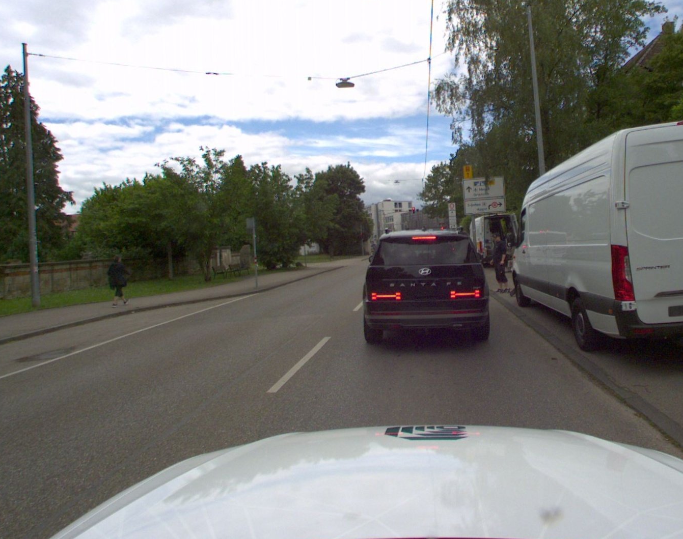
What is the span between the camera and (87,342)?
10.8 metres

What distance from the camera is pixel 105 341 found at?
10743mm

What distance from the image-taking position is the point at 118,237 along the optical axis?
101 ft

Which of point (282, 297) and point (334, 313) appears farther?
point (282, 297)

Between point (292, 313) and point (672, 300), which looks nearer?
point (672, 300)

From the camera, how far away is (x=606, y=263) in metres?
4.96

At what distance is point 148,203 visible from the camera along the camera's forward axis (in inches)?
1074

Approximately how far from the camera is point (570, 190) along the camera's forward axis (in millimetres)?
6226

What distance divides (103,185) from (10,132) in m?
23.2

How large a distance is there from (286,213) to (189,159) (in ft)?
36.3

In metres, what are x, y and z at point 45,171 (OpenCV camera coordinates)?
(-26.59, -9.05, 50.03)

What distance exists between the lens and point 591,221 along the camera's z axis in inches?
211

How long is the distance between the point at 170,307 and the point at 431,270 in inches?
486

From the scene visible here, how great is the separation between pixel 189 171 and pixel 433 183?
42.6m

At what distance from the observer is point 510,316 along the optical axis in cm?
931

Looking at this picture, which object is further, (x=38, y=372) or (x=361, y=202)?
(x=361, y=202)

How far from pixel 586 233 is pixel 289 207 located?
3081 centimetres

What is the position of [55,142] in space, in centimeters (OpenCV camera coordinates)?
(-2719, -1242, 5262)

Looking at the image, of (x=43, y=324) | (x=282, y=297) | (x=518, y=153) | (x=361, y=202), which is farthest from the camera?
(x=361, y=202)

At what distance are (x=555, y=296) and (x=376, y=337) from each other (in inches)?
111

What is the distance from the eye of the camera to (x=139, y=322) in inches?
528

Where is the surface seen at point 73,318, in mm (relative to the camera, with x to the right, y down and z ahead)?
(-6897, 1223, 14489)

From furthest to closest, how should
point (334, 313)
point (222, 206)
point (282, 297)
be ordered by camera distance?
1. point (222, 206)
2. point (282, 297)
3. point (334, 313)
